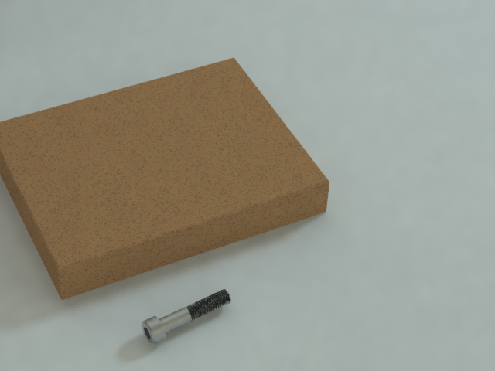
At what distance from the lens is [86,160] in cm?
63.5

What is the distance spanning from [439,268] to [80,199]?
0.19 meters

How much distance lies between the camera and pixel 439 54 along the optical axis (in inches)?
29.65

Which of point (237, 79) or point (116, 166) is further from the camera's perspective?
point (237, 79)

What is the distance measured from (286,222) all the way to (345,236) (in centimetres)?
3.3

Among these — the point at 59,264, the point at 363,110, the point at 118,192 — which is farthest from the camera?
the point at 363,110

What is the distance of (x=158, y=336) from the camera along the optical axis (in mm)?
571

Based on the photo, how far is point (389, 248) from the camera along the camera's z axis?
62.9cm

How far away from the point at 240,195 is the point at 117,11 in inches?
8.31

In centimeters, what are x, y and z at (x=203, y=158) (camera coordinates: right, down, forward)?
(-2.4, -1.4, 63.9)

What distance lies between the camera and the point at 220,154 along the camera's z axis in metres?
0.64

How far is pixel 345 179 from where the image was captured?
0.67 m

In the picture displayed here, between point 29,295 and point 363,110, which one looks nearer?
point 29,295

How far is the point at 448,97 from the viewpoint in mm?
723

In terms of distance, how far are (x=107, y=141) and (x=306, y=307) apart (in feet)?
0.48

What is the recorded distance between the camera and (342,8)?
0.79 m

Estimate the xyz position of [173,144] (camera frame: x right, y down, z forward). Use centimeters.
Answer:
(-4.0, -2.2, 64.6)

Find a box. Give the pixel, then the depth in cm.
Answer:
(155, 175), 62.8 cm
